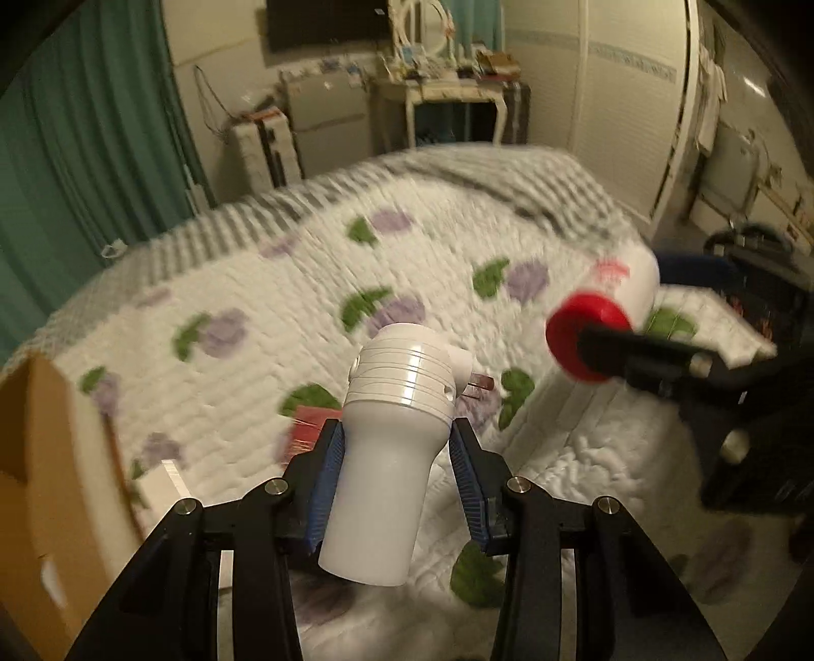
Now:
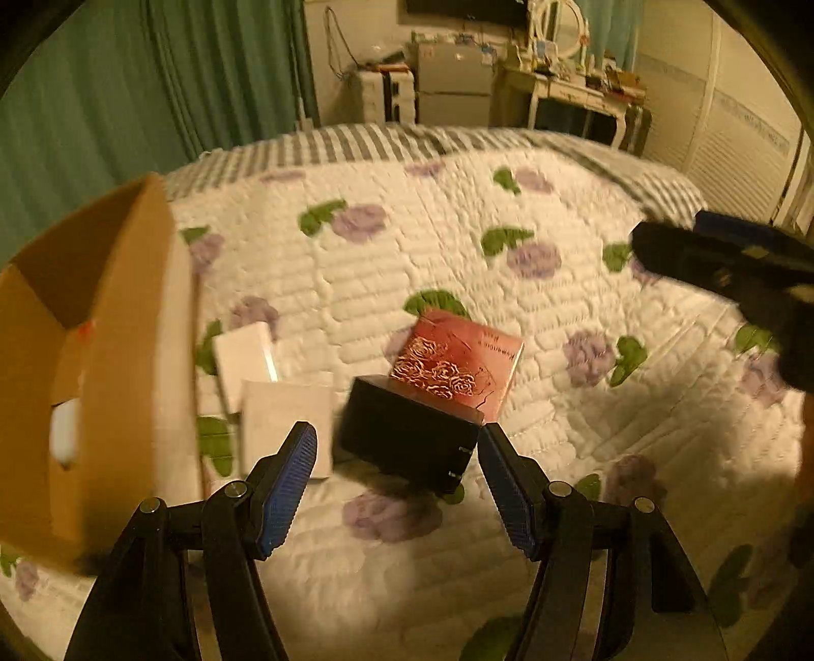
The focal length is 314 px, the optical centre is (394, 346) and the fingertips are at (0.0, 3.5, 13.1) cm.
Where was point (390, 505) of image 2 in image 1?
[310, 595]
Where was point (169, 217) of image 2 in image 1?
[62, 380]
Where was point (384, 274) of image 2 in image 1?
[254, 384]
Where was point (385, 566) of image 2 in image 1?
[316, 645]
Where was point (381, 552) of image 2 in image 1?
[311, 634]
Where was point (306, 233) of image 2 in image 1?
[180, 358]
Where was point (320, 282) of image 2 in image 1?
[203, 407]
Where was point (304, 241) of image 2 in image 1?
[181, 368]
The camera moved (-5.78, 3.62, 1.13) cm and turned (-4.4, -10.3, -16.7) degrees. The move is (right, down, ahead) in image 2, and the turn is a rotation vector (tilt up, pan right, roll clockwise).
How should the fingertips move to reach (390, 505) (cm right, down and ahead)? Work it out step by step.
Same point in image 1: (310, 595)
Lens distortion: too large to triangulate
Depth ≈ 14.5 cm
Right of the camera ≈ -0.2 cm
Down from the camera ≈ 8.1 cm
Offset = (right, down, depth) - fingertips = (-0.2, 8.1, 14.5) - (0.0, 3.5, 13.1) = (-0.2, 4.6, 1.4) cm
Between the fingers? no
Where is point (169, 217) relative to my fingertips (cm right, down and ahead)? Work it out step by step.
Same point in image 1: (62, 380)
Lens distortion: too large to triangulate
Depth ≈ 15.6 cm
Right of the camera ≈ -15.1 cm
Down from the camera ≈ -8.7 cm
Offset = (right, down, depth) - fingertips = (-15.1, -8.7, 15.6) - (0.0, 3.5, 13.1) = (-15.1, -12.2, 2.5) cm
Between the fingers? no
